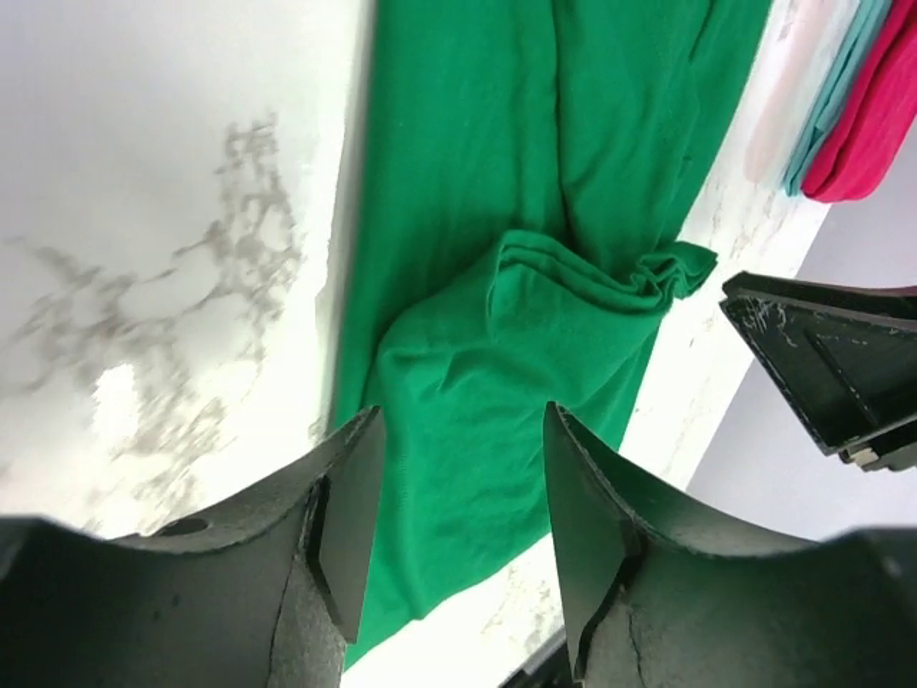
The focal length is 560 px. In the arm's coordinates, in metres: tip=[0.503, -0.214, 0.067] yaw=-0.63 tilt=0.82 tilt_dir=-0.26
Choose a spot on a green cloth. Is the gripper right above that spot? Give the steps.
Green cloth: at (546, 135)
Where the gripper would land: (358, 348)
Offset right in the image ≈ 0.079 m
Offset up in the image ≈ 0.051 m
Image right, in the arm's axes = (cos(yaw), sin(yaw)) = (cos(-0.63), sin(-0.63)) = (0.808, -0.589)
Image up, in the arm's axes = (-sin(yaw), cos(yaw)) = (0.589, 0.808)
Move = offset right * image right + offset up * image up = 0.079 * (0.808, -0.589) + 0.051 * (0.589, 0.808) = (0.094, -0.005) m
New position = tip + move = (0.503, -0.214) + (0.094, -0.005) = (0.597, -0.219) m
Distance to move = sqrt(0.094^2 + (-0.005)^2) = 0.094 m
Lined up (within 0.02 m)? 0.094 >= 0.02, so no
